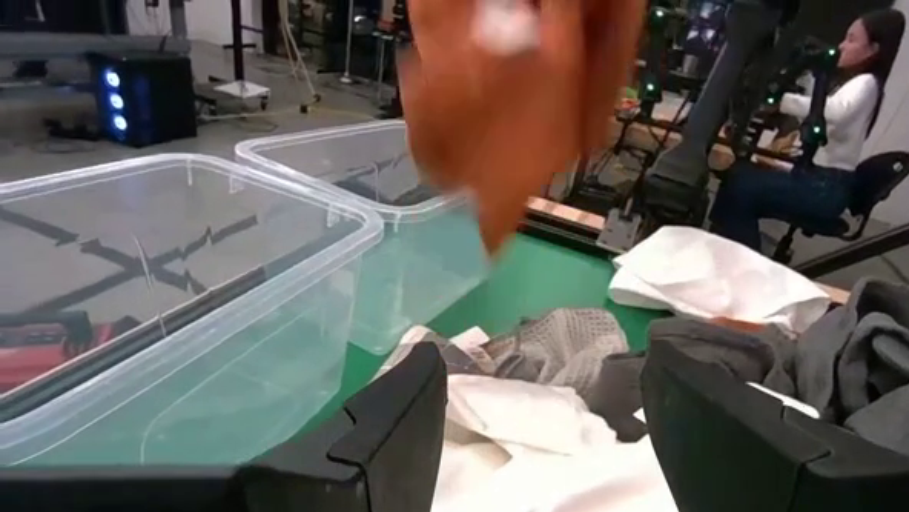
the dark grey towel at [865, 368] offset above or below gripper aim (wrist camera)	3.9 inches down
the dark grey towel at [865, 368] L/R of the gripper	Right
forward end effector travel left to the dark grey towel at [865, 368]	6.9 inches
